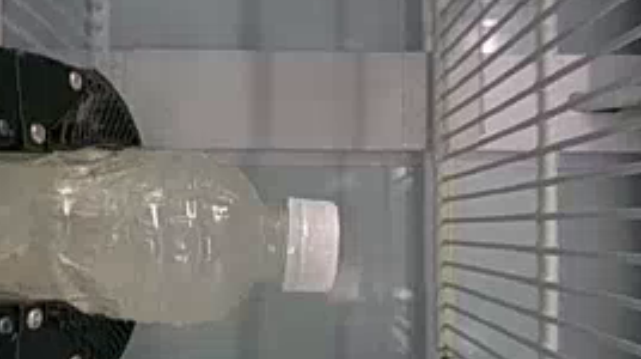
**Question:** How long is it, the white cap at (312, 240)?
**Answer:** Looks like 2.9 centimetres.

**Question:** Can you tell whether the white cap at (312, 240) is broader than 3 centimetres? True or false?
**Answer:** False

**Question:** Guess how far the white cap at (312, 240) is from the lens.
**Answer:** About 16.4 centimetres from the camera.

